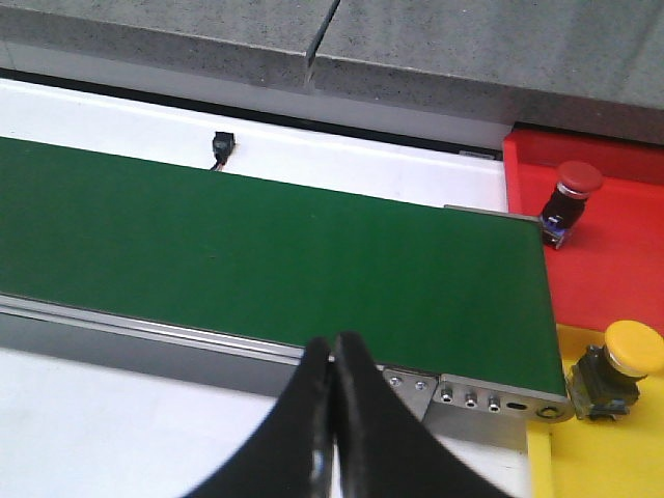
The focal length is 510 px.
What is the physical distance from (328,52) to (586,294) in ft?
1.106

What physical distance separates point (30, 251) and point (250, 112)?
314mm

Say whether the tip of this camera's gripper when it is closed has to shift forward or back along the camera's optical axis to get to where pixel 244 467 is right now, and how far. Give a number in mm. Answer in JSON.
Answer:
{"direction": "back", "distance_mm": 50}

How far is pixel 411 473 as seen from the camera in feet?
0.211

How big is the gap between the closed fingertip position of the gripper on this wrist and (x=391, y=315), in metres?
0.222

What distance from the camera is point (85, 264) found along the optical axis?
34.7cm

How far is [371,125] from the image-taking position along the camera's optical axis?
57.8 cm

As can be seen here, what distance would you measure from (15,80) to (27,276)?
408 millimetres

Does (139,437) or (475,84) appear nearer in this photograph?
(139,437)

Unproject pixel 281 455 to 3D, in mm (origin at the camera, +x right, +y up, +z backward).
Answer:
(-7, -30, -69)

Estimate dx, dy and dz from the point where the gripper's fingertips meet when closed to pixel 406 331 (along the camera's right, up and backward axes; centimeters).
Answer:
(4.5, -2.9, -21.1)

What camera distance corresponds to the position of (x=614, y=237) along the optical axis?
497mm

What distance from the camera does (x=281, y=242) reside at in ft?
1.222

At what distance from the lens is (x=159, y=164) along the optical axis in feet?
1.372

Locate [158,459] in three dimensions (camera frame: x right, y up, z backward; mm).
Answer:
(-114, -142, -330)

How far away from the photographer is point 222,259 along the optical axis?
358mm

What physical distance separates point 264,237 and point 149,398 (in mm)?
137

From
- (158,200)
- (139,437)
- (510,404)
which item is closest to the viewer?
(510,404)

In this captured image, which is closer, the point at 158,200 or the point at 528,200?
the point at 158,200

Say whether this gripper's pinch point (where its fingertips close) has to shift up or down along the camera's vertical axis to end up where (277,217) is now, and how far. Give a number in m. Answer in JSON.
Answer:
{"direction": "up", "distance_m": 0.048}

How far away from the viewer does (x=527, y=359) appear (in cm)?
31.9

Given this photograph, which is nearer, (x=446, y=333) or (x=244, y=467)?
(x=244, y=467)

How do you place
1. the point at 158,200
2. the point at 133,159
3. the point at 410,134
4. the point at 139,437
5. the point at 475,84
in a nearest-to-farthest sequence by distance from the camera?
the point at 139,437 → the point at 158,200 → the point at 133,159 → the point at 475,84 → the point at 410,134

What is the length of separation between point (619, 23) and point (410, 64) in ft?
0.983

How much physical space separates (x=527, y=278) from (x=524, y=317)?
0.117 feet

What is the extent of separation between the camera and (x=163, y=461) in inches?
12.95

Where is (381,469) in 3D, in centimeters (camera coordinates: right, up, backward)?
(0.6, -3.0, -6.5)
